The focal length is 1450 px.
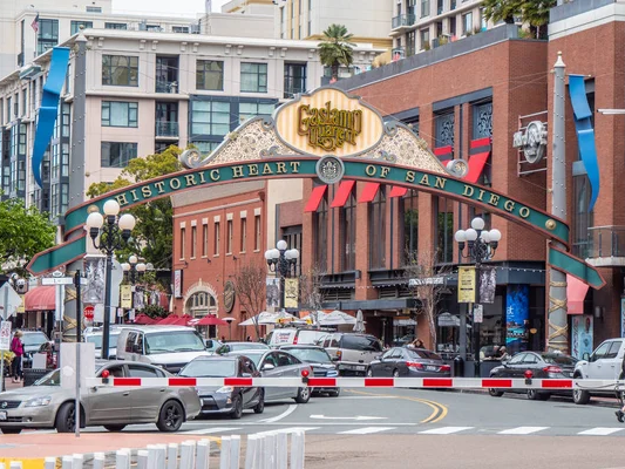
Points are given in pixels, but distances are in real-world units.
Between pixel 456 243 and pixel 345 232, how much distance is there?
1149 cm

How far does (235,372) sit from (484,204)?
11294 millimetres

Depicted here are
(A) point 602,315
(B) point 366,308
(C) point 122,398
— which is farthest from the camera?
(B) point 366,308

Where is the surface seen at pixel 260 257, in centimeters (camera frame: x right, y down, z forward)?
(-280, 124, 7879)

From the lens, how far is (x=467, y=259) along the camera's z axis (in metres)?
59.8

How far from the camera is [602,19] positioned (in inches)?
2027

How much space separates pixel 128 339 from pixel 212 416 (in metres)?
7.88

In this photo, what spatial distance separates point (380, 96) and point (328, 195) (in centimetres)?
749

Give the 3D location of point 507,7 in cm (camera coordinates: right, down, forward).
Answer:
(809, -943, 6038)

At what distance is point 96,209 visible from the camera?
1442 inches

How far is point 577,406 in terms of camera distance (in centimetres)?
3765

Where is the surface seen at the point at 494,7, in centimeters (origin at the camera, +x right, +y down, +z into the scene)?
(778, -971, 6219)

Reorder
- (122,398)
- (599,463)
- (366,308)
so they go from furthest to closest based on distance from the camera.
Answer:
(366,308) → (122,398) → (599,463)

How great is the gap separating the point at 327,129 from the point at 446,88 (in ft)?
76.4

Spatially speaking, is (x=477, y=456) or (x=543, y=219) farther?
(x=543, y=219)

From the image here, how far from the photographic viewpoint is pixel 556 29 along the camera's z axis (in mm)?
54760

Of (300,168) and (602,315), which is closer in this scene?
(300,168)

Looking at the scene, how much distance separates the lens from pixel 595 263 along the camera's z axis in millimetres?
50421

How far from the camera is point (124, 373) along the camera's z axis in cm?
2788

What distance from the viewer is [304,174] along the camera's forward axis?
38812mm

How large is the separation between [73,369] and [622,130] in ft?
109

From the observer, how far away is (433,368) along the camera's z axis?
47.2 meters

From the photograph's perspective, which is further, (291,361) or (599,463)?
(291,361)
